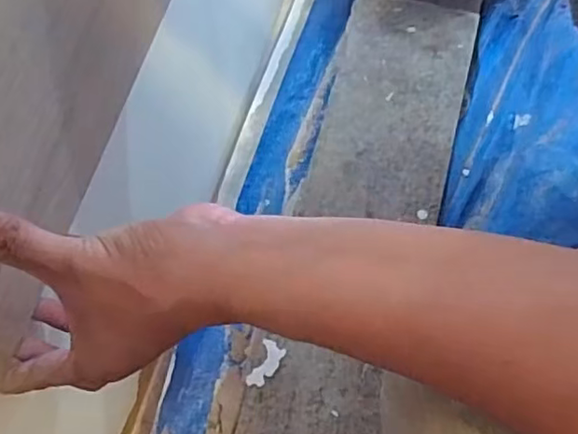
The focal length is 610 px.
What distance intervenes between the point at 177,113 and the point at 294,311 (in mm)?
529

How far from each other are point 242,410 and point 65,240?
1.239ft

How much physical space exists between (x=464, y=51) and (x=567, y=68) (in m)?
0.135

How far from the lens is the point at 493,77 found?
0.748 meters

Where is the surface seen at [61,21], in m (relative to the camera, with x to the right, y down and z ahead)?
(-0.117, -0.101, 0.311)

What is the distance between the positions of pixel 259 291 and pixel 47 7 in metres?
0.173

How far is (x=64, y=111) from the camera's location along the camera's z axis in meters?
0.337

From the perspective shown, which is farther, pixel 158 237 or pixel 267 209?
pixel 267 209

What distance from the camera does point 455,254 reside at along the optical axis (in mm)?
271

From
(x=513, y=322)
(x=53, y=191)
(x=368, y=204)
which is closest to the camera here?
(x=513, y=322)

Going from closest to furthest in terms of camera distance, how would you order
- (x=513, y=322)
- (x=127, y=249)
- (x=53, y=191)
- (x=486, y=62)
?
(x=513, y=322)
(x=127, y=249)
(x=53, y=191)
(x=486, y=62)

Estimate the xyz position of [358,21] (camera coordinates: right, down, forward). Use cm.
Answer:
(8.6, -24.2, 75.6)

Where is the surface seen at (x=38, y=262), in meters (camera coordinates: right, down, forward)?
(-0.113, 0.021, 0.274)

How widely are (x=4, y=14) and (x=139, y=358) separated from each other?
0.172m

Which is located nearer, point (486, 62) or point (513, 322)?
point (513, 322)

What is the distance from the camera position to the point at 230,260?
0.897 ft

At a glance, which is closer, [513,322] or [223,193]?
[513,322]

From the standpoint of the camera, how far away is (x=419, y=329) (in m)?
0.254

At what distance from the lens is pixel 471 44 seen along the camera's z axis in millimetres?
739

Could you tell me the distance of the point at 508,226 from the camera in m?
0.690

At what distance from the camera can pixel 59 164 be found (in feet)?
1.132

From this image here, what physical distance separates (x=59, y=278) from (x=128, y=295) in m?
0.033

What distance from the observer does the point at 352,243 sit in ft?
0.921
